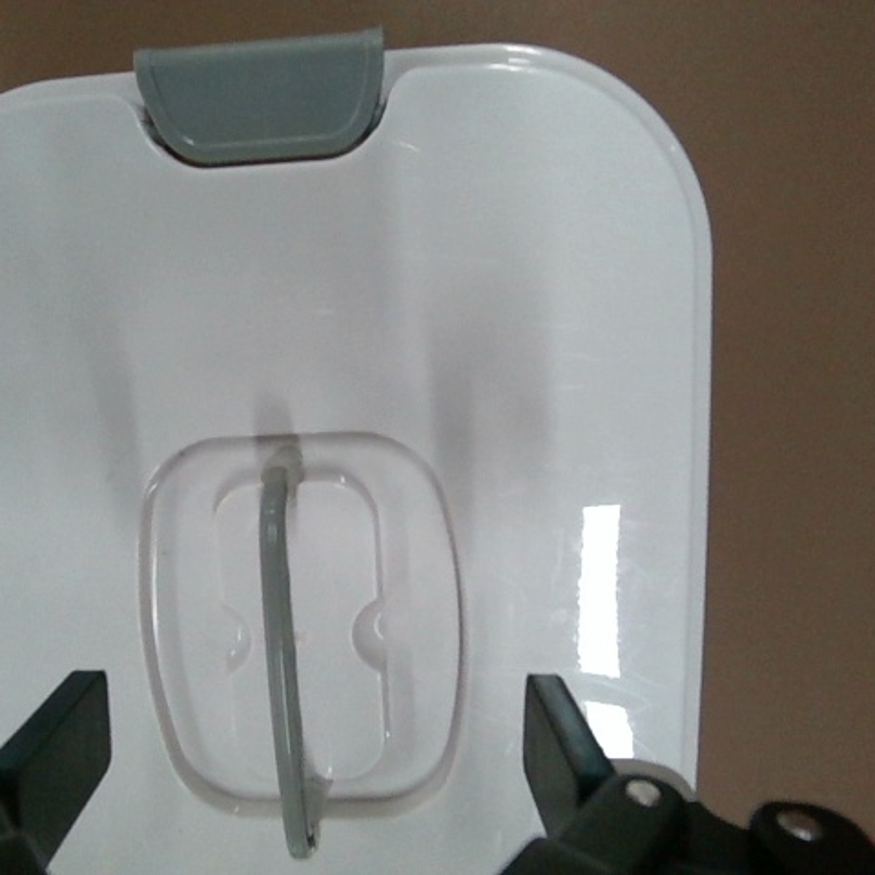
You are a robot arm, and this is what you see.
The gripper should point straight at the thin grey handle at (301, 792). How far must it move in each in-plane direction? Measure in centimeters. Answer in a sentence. The move is 0.8 cm left and 4.6 cm down.
